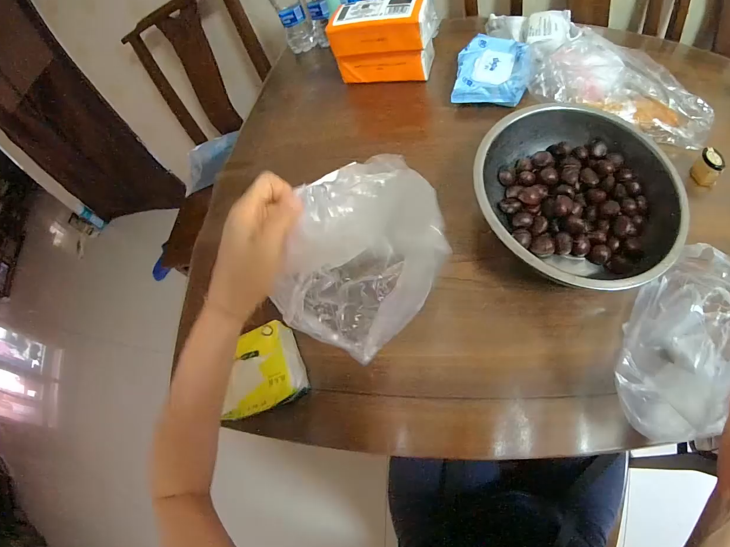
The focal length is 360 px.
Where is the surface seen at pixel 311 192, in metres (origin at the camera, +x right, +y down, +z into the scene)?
(-0.044, -0.064, 0.281)

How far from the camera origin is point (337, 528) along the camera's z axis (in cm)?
94.4

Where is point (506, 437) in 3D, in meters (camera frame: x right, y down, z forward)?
(0.148, 0.180, 0.342)

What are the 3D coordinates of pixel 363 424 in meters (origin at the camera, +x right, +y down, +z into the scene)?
(-0.007, 0.174, 0.394)

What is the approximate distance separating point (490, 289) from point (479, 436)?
0.570 ft

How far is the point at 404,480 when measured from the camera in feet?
1.706

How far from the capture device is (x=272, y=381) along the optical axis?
1.256 ft

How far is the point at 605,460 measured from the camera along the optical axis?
41.9cm

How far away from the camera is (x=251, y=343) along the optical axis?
0.410 meters

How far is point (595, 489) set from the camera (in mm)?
402

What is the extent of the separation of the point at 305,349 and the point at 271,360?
0.194 ft

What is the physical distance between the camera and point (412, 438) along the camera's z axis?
1.232ft

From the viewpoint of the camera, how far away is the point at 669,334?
27.9 cm

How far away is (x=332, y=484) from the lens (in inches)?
37.09
